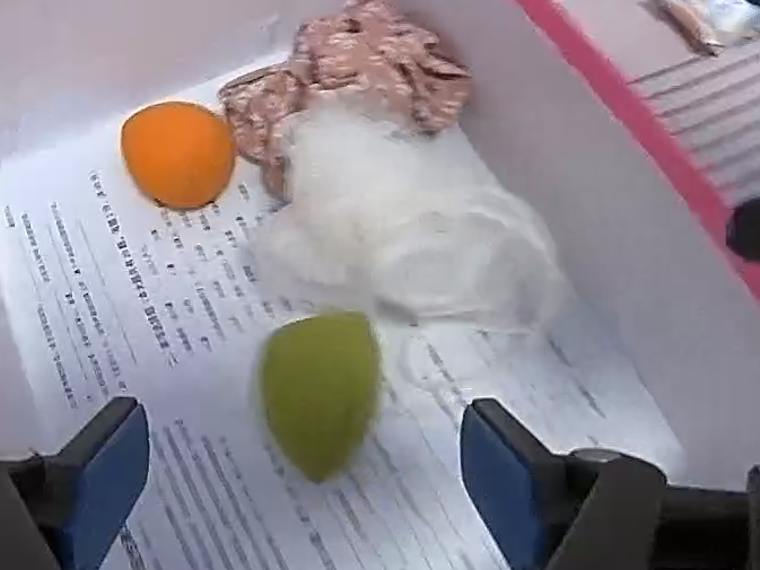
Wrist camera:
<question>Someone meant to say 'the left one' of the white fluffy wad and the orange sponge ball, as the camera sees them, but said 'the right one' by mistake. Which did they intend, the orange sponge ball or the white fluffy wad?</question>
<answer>the orange sponge ball</answer>
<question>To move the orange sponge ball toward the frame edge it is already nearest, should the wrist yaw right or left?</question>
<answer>right</answer>
